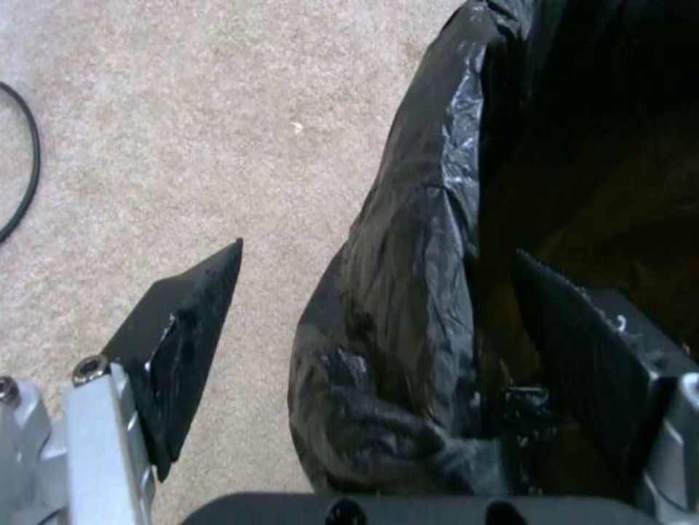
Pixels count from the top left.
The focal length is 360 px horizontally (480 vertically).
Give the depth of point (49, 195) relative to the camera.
15.2 in
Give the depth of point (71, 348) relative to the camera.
13.6 in
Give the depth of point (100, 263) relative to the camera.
14.7 in
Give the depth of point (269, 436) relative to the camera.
13.6 in
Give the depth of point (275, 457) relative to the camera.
13.4 in
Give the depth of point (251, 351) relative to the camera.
14.4 in
